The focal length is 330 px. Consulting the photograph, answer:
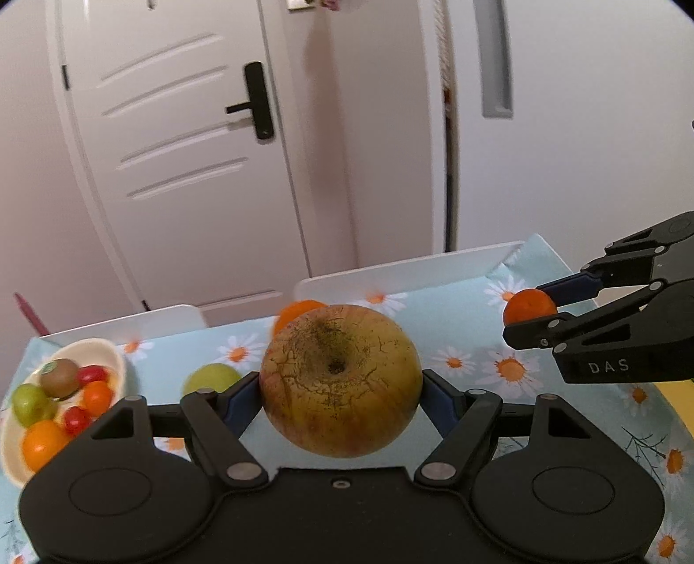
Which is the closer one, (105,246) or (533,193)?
(533,193)

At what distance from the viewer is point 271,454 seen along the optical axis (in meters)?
0.213

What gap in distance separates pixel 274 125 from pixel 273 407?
107.4 centimetres

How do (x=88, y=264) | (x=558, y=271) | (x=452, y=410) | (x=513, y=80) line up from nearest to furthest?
(x=452, y=410) → (x=558, y=271) → (x=513, y=80) → (x=88, y=264)

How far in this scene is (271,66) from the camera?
0.888m

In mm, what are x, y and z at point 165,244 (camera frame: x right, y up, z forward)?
(-712, 155, 1154)

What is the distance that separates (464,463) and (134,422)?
8.4cm

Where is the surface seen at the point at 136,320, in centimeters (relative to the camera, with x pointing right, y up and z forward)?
(-23.9, -4.1, 31.8)

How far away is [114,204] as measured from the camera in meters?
1.019

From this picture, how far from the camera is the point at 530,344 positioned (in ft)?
0.547

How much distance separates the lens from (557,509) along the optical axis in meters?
0.040

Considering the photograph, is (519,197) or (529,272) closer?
(529,272)

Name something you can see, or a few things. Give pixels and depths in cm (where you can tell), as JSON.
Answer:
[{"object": "large yellow-brown apple", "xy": [342, 380], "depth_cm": 11.7}, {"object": "green fruit", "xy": [211, 378], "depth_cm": 22.0}, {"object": "white door", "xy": [178, 151], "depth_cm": 98.4}, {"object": "orange", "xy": [298, 312]}, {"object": "cream bowl", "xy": [103, 349], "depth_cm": 28.5}, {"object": "kiwi", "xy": [59, 378]}]

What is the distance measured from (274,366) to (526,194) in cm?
41.8

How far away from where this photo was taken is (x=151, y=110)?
0.880 metres

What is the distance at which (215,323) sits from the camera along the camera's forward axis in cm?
140.0

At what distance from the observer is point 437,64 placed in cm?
29.2

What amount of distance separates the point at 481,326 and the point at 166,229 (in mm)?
1190
